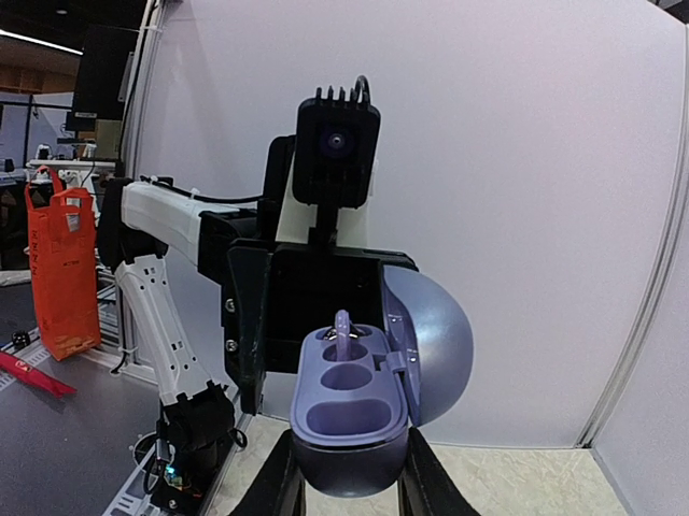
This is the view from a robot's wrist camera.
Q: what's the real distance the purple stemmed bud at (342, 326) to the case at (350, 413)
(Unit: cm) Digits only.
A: 3.2
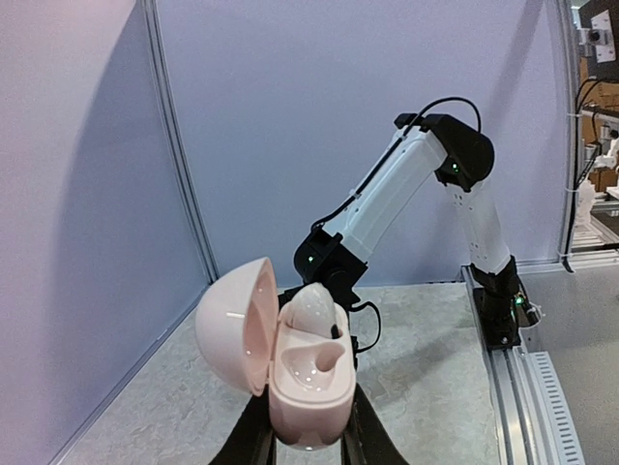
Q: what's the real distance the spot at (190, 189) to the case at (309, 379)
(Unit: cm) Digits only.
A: 92.4
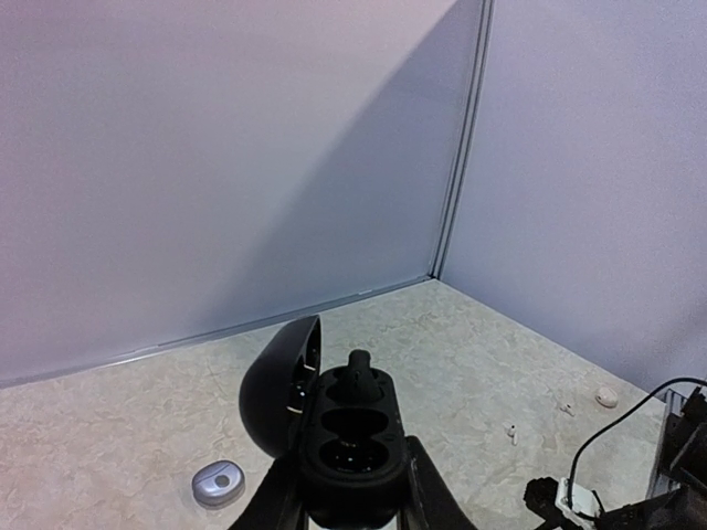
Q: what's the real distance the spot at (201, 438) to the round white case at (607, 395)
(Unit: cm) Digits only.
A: 71.8
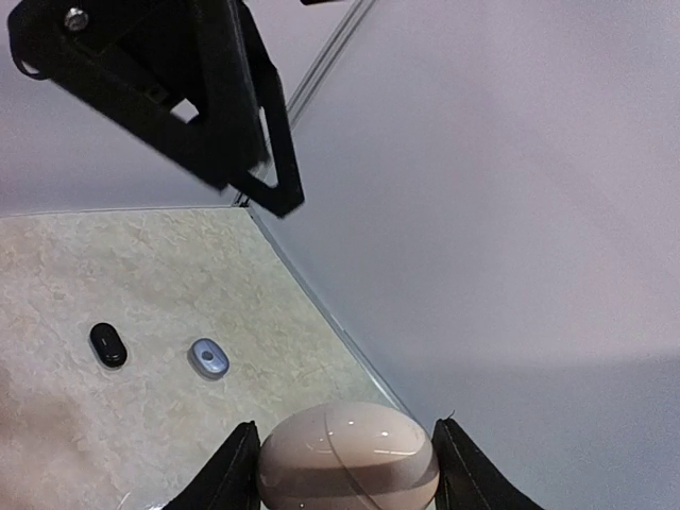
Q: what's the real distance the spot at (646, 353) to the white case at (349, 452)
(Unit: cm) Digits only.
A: 58.5
